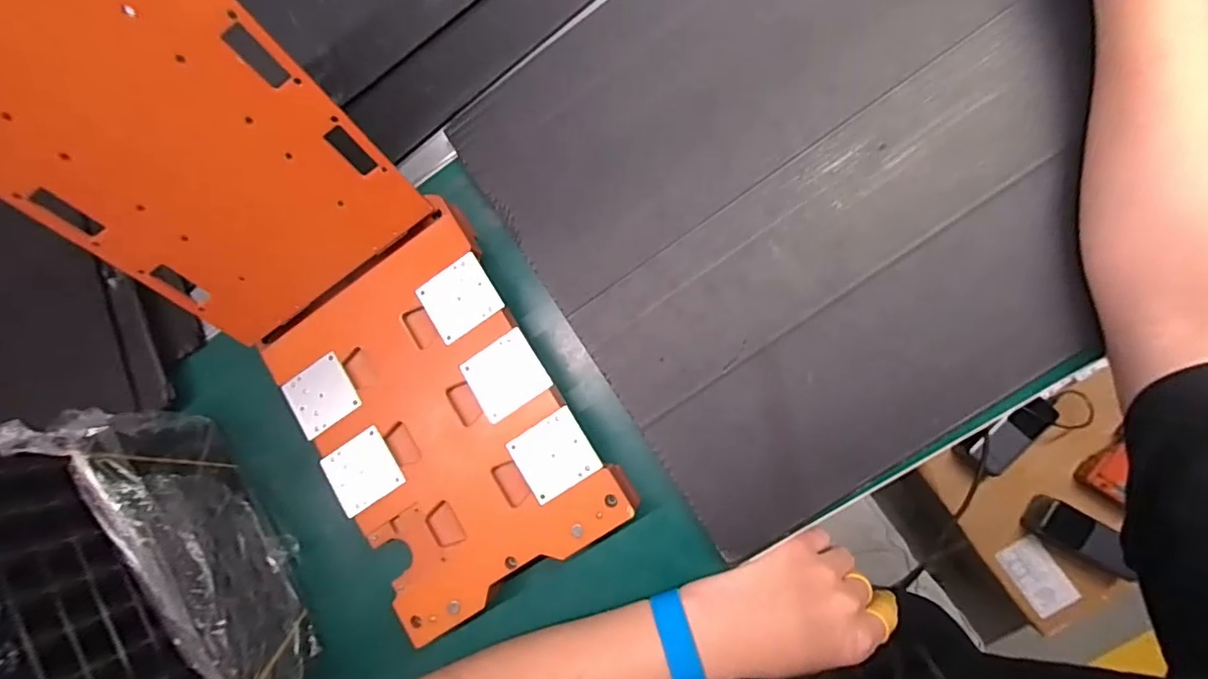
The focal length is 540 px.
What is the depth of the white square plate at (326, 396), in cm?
36.8
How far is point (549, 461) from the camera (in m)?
0.33
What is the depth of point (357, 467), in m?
0.36
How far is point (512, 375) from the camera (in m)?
0.34
